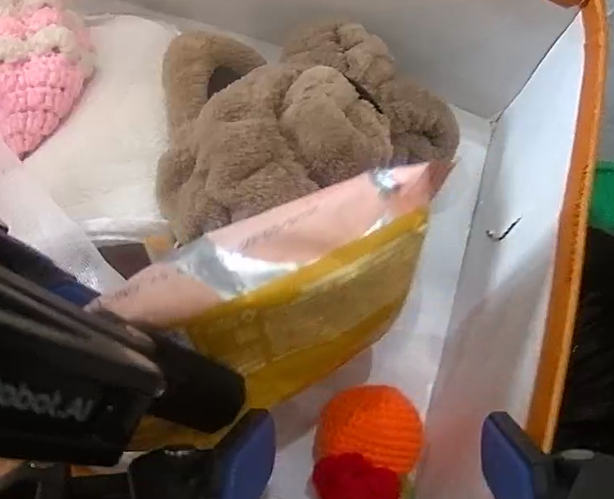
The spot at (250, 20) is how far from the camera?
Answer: Around 27.6 cm.
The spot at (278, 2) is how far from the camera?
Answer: Around 26.0 cm.
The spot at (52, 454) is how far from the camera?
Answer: Around 8.8 cm.
